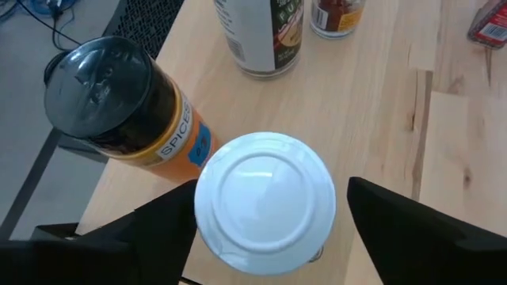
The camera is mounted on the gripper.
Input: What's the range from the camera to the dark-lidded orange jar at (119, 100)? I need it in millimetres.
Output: ~93 millimetres
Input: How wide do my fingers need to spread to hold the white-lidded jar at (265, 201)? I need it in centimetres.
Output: ~4.4 centimetres
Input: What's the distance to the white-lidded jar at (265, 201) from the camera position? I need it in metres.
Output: ~0.077 metres
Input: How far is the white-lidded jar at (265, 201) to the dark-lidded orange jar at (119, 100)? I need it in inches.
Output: ~2.5 inches
